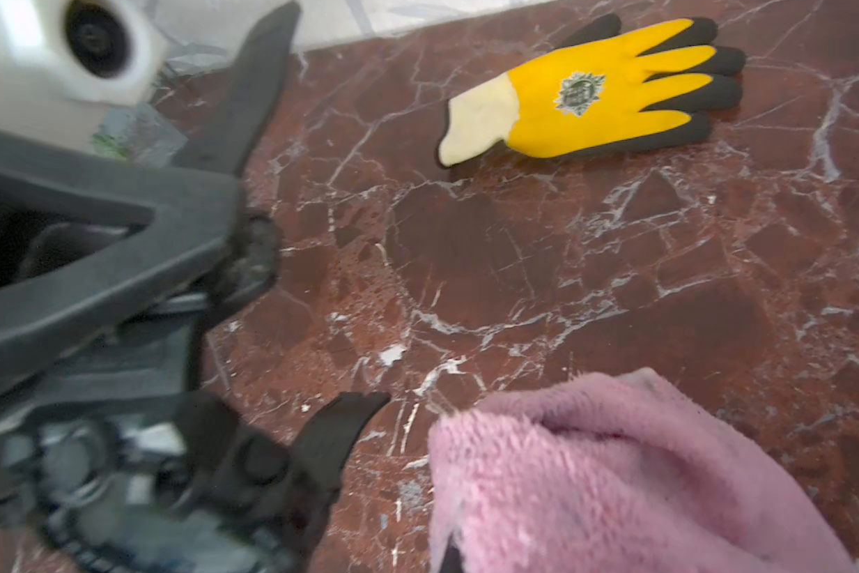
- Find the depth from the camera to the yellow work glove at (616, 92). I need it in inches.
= 14.4
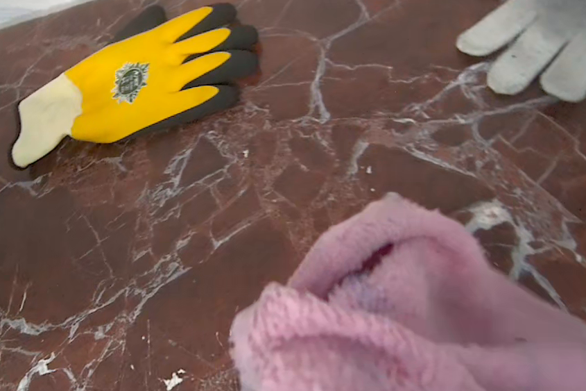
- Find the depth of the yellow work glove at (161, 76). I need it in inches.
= 16.7
